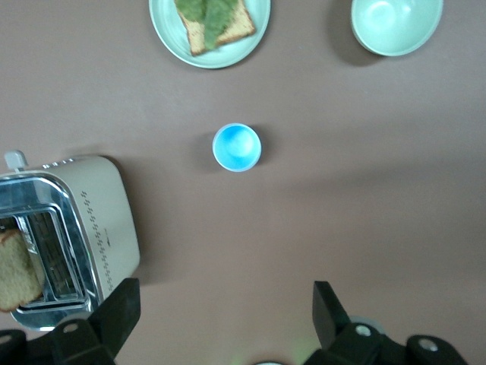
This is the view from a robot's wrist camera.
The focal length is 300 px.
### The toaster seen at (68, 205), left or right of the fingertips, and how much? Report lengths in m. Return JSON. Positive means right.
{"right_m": -0.237}

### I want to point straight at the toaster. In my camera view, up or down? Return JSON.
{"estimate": "up"}

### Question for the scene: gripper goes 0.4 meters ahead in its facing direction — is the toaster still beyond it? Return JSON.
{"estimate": false}

